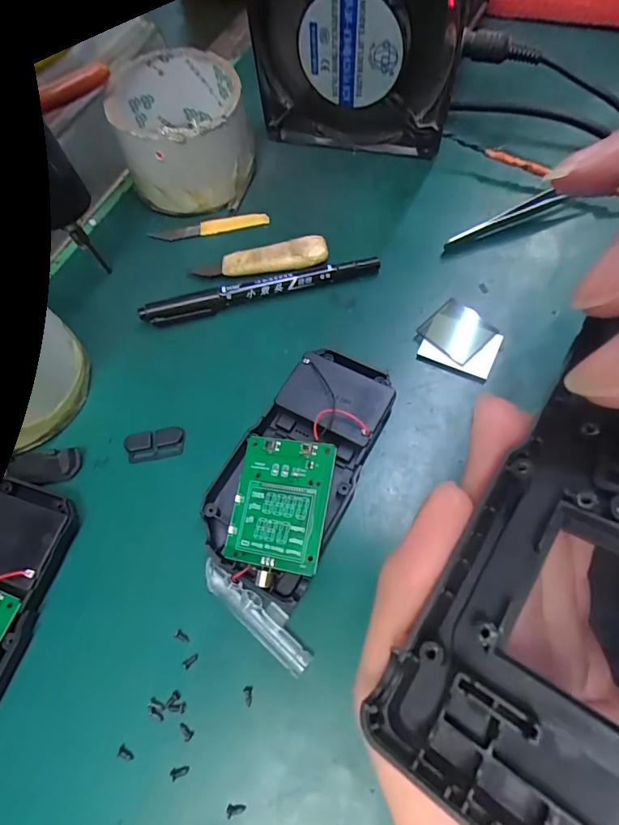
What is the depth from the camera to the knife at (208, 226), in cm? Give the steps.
Edges: (148, 237), (268, 217)
Real span parallel to the image plane ≈ 7.7 cm
Span in pixels = √((268 − 148)² + (237 − 217)²) = 122 px
Focal length ≈ 460 px
Distance = focal length × real span ÷ span in pixels = 460 × 7.7 ÷ 122 = 29.0 cm
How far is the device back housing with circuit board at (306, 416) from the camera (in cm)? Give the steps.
Edges: (337, 351), (246, 630)
Real span parallel to the image plane ≈ 13.5 cm
Span in pixels = √((337 − 246)² + (630 − 351)²) = 293 px
Distance = focal length × real span ÷ span in pixels = 460 × 13.5 ÷ 293 = 21.2 cm
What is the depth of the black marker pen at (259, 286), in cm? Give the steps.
Edges: (140, 318), (378, 259)
Real span parallel to the image plane ≈ 14.1 cm
Span in pixels = √((378 − 140)² + (318 − 259)²) = 245 px
Distance = focal length × real span ÷ span in pixels = 460 × 14.1 ÷ 245 = 26.5 cm
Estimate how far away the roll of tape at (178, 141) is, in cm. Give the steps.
Edges: (179, 47), (178, 215)
Real span parallel to the image plane ≈ 10.6 cm
Span in pixels = √((179 − 178)² + (215 − 47)²) = 168 px
Distance = focal length × real span ÷ span in pixels = 460 × 10.6 ÷ 168 = 29.0 cm
